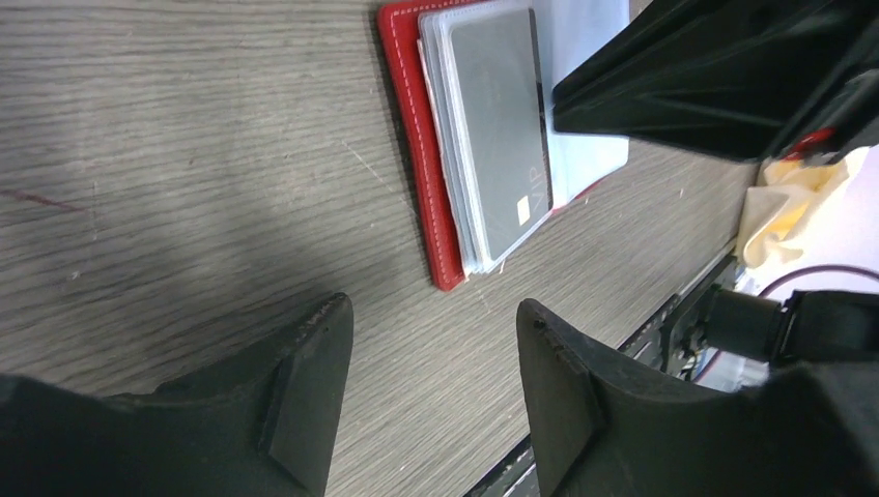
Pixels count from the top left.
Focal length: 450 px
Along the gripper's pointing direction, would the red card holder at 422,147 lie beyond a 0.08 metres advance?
No.
